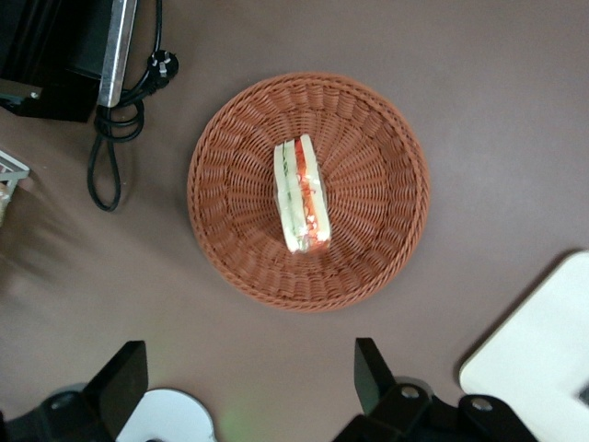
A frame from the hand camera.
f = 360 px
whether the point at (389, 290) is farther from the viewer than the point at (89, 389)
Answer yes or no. Yes.
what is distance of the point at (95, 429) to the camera 8.2 centimetres.
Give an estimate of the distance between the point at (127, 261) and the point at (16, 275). 18.4 centimetres.
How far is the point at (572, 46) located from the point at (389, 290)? 37.6 centimetres.
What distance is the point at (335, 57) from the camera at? 45.0 centimetres.
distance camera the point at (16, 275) 54.9 centimetres.
